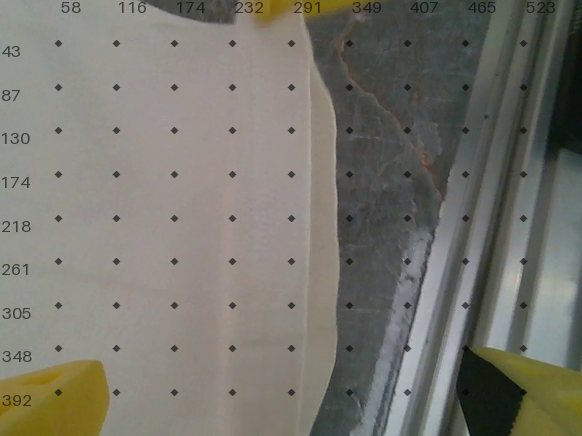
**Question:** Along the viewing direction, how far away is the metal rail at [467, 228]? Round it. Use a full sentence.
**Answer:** Relative to the camera, the metal rail at [467, 228] sits at a depth of 20 centimeters.

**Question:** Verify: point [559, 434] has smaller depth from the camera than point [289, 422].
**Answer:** Yes.

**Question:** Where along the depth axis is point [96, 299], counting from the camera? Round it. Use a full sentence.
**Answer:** From the lens, point [96, 299] is about 17 centimeters away.

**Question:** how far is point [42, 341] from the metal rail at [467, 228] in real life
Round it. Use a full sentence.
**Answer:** From the metal rail at [467, 228] to point [42, 341] it is 20 centimeters.

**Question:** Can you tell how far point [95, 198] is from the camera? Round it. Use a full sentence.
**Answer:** The depth of point [95, 198] is 19 centimeters.

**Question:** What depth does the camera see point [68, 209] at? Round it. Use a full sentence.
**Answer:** From where the picture was taken, point [68, 209] is about 18 centimeters away.

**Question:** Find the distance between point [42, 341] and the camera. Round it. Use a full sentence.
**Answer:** Looking through the camera, point [42, 341] is about 17 centimeters away.

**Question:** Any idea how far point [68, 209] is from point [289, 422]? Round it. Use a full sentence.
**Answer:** Point [68, 209] and point [289, 422] sit about 14 centimeters from each other.

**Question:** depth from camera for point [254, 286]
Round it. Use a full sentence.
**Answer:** The image puts point [254, 286] at a depth of 18 centimeters.

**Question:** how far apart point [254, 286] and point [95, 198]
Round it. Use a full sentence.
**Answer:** Going straight from point [254, 286] to point [95, 198] covers 9 centimeters.

